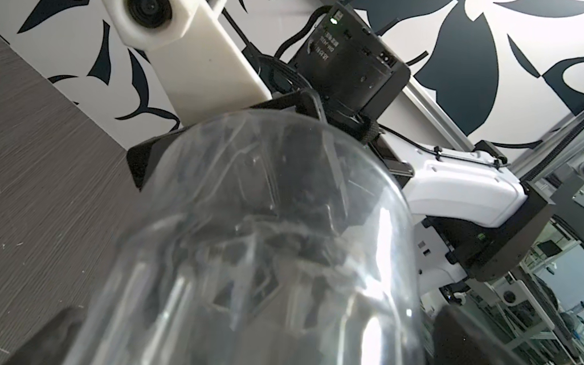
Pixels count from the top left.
**Question:** How far away from the viewer does the surface at 56,185 sit (inches)? Roughly is fine.
**Answer:** 21

**Question:** For this image, determine the depth of the surface at 404,35. (Unit: inches) Roughly is fine.
**Answer:** 27

**Question:** In this picture, how far from the camera is the surface at 505,214 (inches)? Roughly is fine.
**Answer:** 16

**Question:** I need the actual distance from the surface at 9,72 to the surface at 464,104, not the on-screen one. (Unit: inches) Roughly is fine.
**Answer:** 32

**Question:** Which has the larger depth value, the surface at 464,183 or the surface at 9,72?
**Answer:** surface at 9,72

**Question:** Of the two, the surface at 485,340 and the surface at 464,104, which one is farther back?
**Answer:** surface at 464,104

